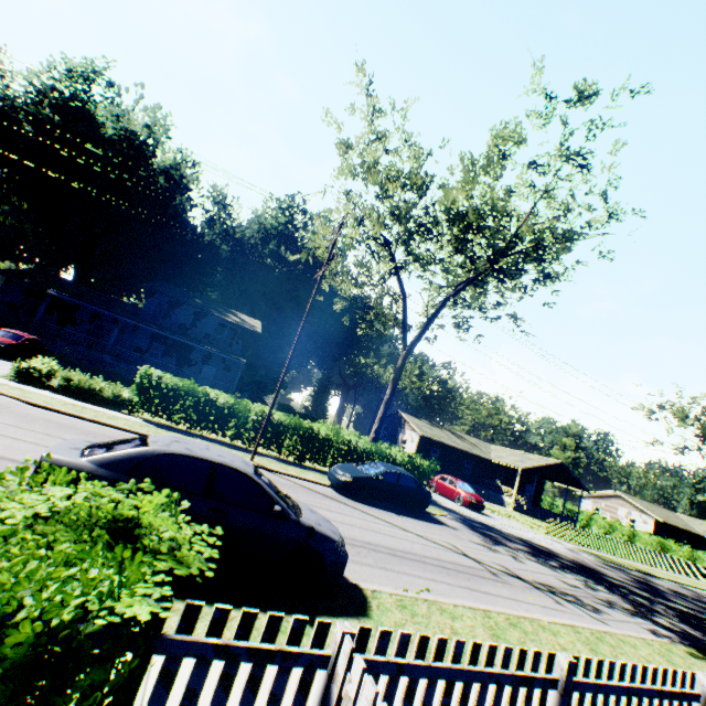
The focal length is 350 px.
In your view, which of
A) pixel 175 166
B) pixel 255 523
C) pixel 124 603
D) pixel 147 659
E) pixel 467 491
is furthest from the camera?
pixel 175 166

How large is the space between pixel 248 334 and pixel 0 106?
45.2 metres

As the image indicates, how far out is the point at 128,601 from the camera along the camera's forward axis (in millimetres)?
1650

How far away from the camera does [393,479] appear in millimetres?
15586

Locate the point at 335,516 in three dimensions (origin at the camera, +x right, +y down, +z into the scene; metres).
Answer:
(-0.53, 5.08, 10.95)

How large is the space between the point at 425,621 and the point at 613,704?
2771 millimetres

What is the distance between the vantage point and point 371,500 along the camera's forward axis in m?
15.8

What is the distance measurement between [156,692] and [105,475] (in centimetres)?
322

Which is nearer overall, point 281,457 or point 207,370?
point 281,457

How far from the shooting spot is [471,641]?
3174 millimetres

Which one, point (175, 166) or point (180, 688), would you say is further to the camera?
point (175, 166)

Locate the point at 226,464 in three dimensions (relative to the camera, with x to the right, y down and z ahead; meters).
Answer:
(-1.96, 1.74, 5.49)

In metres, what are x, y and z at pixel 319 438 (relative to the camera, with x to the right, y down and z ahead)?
(-1.82, 4.63, 19.11)

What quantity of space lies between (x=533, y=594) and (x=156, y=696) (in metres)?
11.0

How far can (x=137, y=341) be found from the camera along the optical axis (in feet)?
108

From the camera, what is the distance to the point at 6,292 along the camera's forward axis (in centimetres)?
2956

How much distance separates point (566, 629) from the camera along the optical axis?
308 inches

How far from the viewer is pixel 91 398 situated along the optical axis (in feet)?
50.4

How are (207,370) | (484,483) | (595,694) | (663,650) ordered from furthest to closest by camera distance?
(484,483), (207,370), (663,650), (595,694)

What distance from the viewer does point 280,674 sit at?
2.55 meters

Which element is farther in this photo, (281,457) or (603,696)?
(281,457)

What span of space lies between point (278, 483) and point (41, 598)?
39.0 feet

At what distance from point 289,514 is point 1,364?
2105 cm
